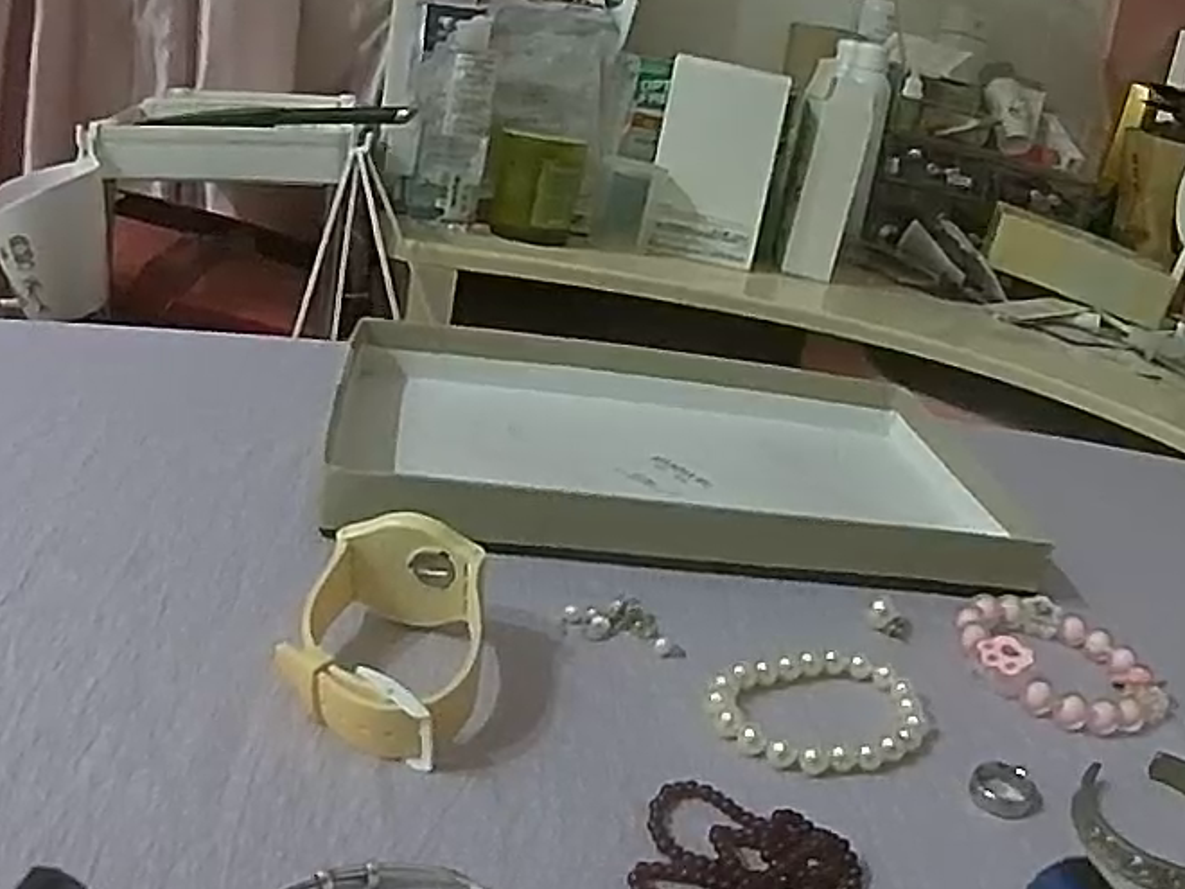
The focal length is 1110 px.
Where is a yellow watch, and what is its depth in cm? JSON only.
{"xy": [415, 572], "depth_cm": 33.7}
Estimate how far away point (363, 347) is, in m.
0.54
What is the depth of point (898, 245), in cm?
112.2
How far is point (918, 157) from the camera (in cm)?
115.6
